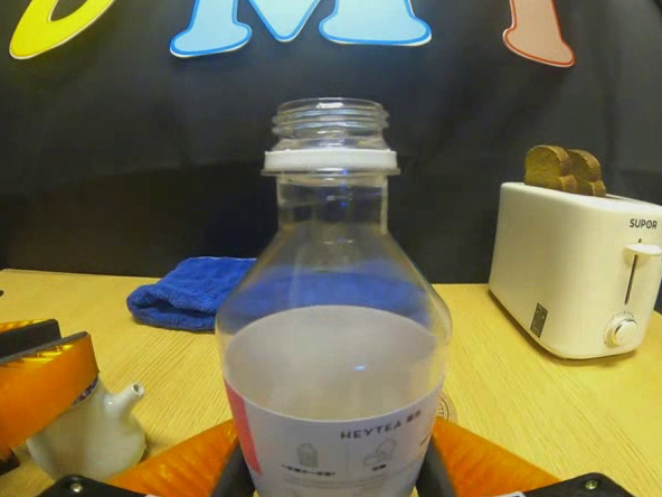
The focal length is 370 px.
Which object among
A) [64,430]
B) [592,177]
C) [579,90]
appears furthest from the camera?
[579,90]

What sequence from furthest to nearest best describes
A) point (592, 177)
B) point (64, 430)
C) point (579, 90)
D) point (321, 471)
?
point (579, 90) → point (592, 177) → point (64, 430) → point (321, 471)

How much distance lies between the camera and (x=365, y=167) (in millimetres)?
80

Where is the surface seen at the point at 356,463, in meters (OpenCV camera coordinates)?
(0.006, 0.062, 0.074)

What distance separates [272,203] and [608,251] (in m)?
0.384

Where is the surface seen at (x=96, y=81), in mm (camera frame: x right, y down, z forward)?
(-353, -294, 390)

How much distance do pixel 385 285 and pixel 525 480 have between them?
0.083m

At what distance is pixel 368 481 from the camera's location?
0.254ft

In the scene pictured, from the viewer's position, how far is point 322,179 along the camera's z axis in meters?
0.080

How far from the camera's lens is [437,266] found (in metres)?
0.477

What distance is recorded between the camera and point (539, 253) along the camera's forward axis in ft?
0.956

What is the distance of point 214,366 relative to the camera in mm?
271

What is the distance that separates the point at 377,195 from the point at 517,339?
307mm

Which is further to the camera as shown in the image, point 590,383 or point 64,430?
point 590,383

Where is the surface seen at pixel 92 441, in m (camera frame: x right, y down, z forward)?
(-0.119, 0.106, 0.119)

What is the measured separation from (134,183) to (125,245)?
0.112 metres

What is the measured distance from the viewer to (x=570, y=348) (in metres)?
0.245

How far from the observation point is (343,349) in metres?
0.073

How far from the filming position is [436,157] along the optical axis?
0.436 m

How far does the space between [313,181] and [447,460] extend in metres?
0.108

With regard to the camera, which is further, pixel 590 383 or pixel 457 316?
pixel 457 316

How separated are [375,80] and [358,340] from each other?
1.418 feet
